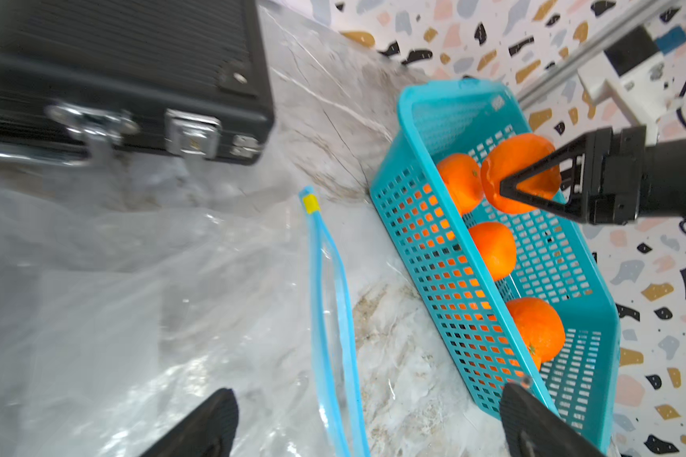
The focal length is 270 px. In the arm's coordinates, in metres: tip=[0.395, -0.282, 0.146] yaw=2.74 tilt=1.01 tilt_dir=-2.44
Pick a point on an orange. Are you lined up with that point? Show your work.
Orange: at (491, 236)
Going straight down, the gripper lands at: (266, 383)
Gap right in the picture ≈ 0.221 m
Gap up in the picture ≈ 0.142 m
Picture right, in the arm's axes = (cos(yaw), sin(yaw)) = (cos(2.74), sin(2.74)) = (-0.920, 0.391)
Picture up, in the arm's axes = (-sin(yaw), cos(yaw)) = (-0.391, -0.920)
Move = gap right × picture right + gap up × picture up = 0.221 × (-0.920, 0.391) + 0.142 × (-0.391, -0.920) = (-0.259, -0.044) m
New position = tip + move = (0.395, -0.282) + (-0.259, -0.044) = (0.136, -0.326) m
Distance to move = √((-0.259)² + (-0.044)²) = 0.263 m
Lined up (within 0.02 m)? 0.263 ≥ 0.02, so no
